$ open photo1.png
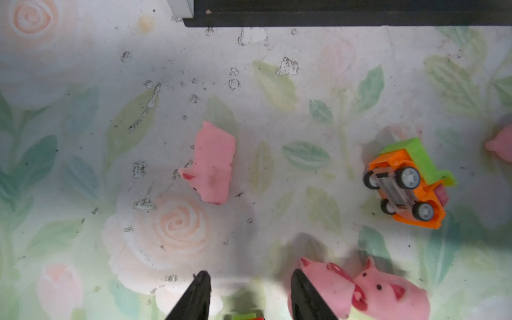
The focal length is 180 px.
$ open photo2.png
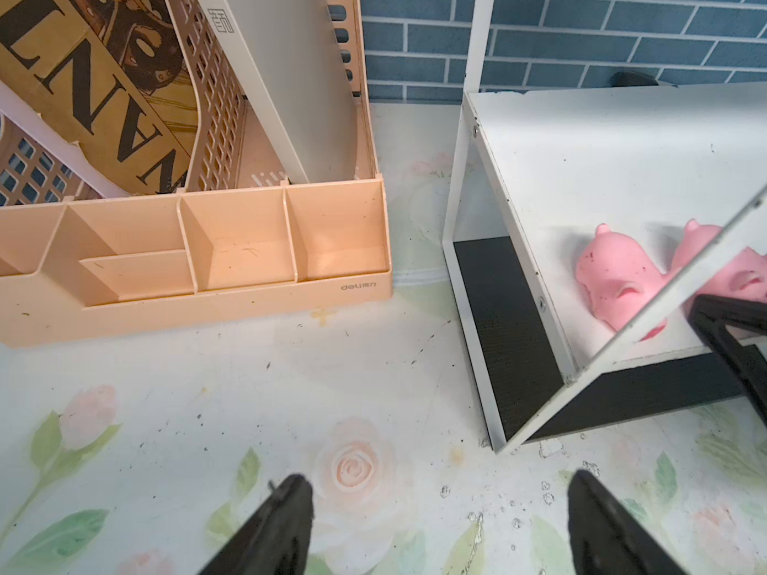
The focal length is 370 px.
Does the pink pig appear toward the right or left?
Right

